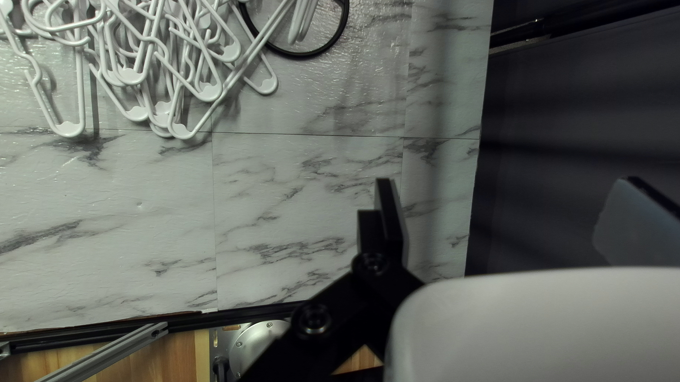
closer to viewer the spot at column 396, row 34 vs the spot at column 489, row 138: spot at column 396, row 34
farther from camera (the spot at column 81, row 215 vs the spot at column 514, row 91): spot at column 514, row 91
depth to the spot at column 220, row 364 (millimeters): 612
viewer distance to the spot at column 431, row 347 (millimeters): 65
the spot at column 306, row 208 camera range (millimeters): 612
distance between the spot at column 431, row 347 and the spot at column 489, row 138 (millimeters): 831
